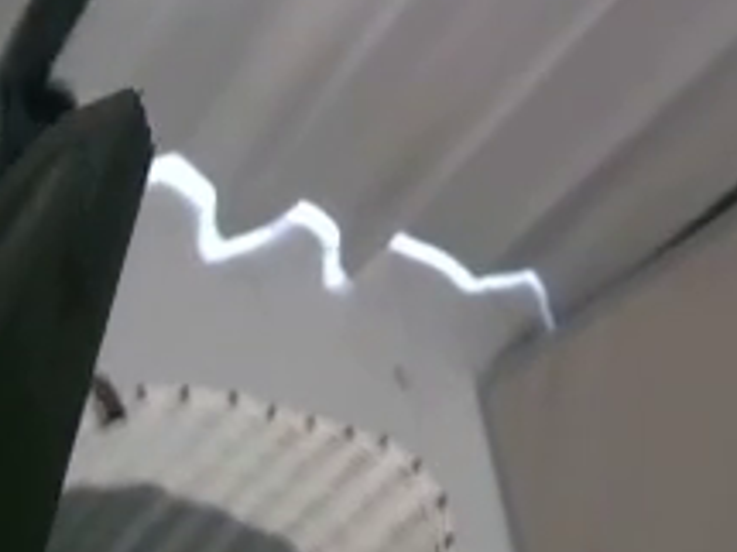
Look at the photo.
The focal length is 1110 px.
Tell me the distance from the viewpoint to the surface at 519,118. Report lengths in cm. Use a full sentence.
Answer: From the lens, the surface at 519,118 is about 136.2 centimetres away.
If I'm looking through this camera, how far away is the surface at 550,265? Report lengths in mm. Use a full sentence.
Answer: In this image, the depth of the surface at 550,265 is roughly 1653 millimetres.
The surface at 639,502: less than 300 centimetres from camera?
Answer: Yes
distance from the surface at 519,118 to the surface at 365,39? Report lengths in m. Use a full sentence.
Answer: The distance of the surface at 519,118 from the surface at 365,39 is about 0.244 metres.
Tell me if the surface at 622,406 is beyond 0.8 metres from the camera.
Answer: Yes
